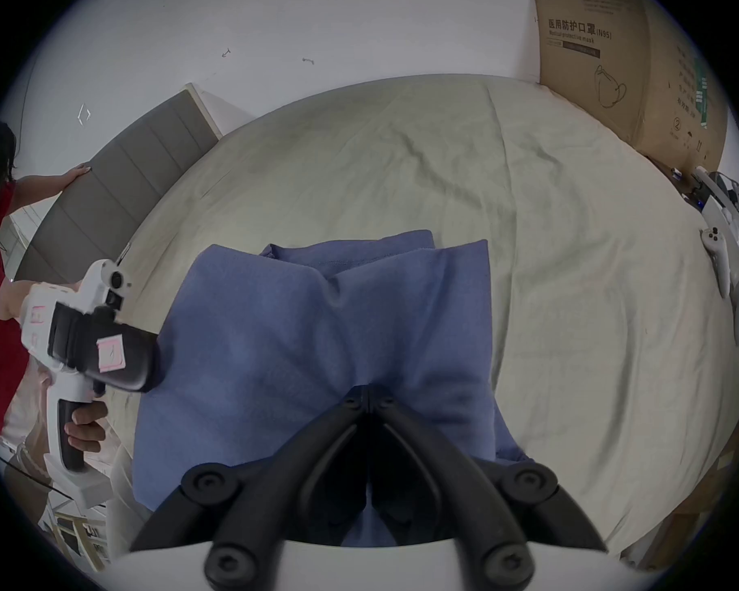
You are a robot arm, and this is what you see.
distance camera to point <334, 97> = 552 millimeters
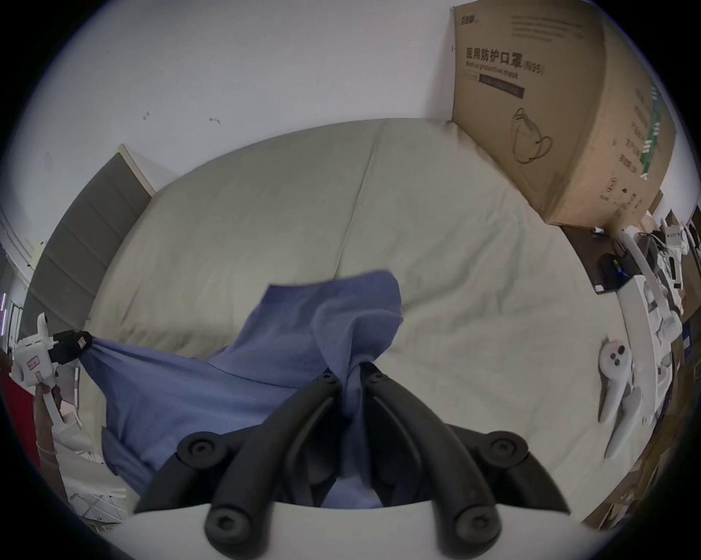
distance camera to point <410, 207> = 321 millimeters
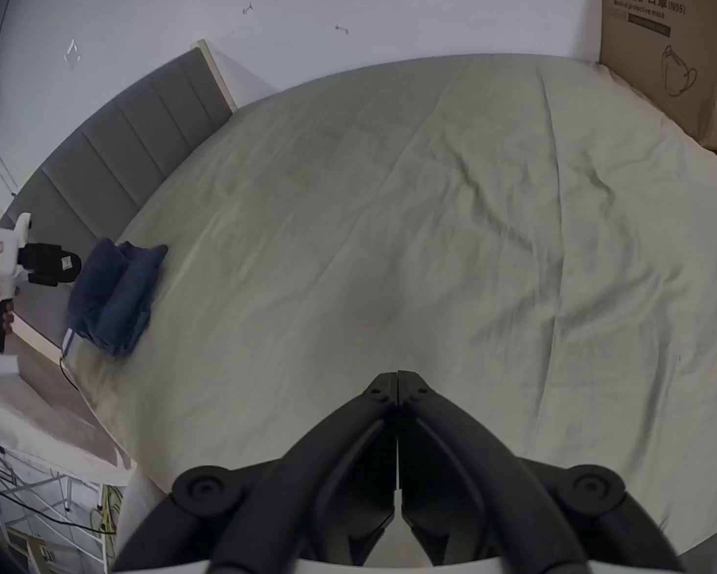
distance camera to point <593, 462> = 119 millimeters
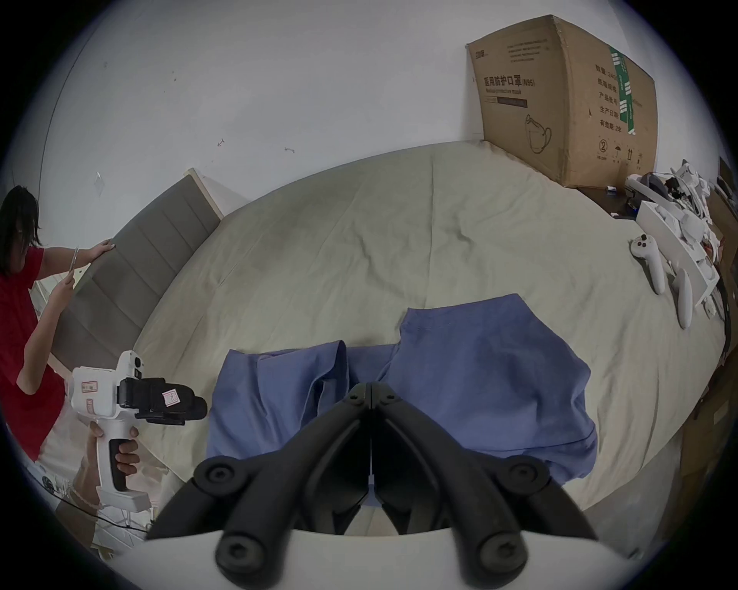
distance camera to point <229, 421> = 216 millimeters
